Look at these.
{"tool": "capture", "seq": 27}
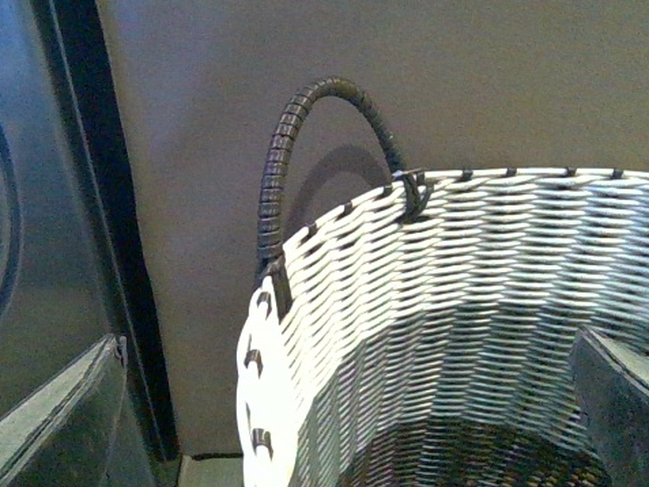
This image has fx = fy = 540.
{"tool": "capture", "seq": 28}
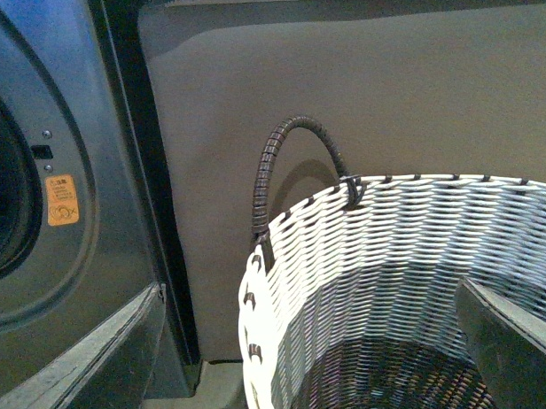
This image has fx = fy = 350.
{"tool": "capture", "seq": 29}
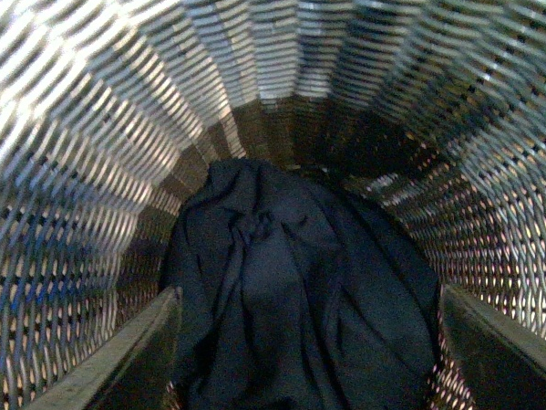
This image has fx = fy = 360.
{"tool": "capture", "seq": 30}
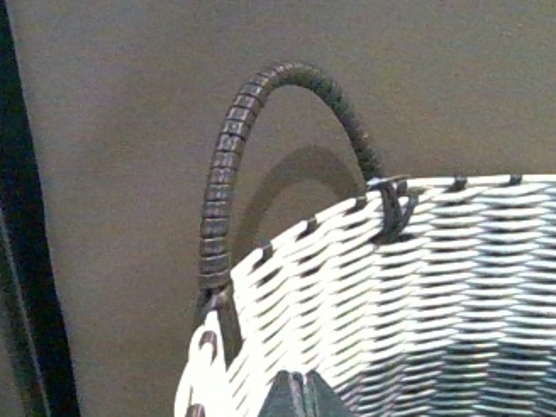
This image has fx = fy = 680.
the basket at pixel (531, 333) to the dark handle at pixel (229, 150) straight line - 0.273 m
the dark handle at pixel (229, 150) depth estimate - 0.265 m
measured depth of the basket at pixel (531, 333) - 0.441 m
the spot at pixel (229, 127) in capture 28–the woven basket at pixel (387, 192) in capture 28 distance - 0.184 m
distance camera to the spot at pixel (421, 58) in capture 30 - 0.375 m
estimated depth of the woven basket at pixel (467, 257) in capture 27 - 0.420 m
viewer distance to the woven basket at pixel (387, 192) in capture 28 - 0.381 m
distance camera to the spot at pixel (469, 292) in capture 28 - 0.092 m
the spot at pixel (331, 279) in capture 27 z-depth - 0.342 m
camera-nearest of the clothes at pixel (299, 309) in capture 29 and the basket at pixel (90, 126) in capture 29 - The basket
